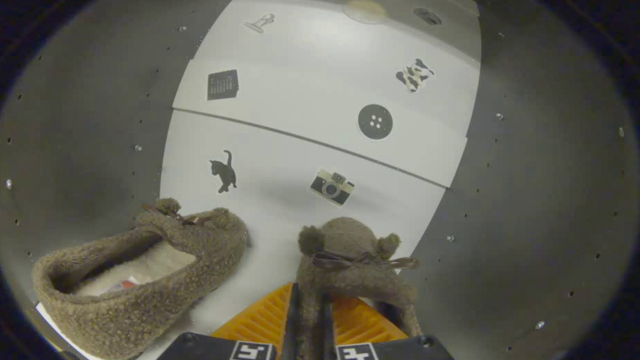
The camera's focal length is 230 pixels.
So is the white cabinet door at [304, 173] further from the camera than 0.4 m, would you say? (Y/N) N.
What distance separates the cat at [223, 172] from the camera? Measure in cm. 23.3 cm.
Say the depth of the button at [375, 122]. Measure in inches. 9.0 in.
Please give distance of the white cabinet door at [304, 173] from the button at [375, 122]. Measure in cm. 9.7 cm.
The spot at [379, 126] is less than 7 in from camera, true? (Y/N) N.
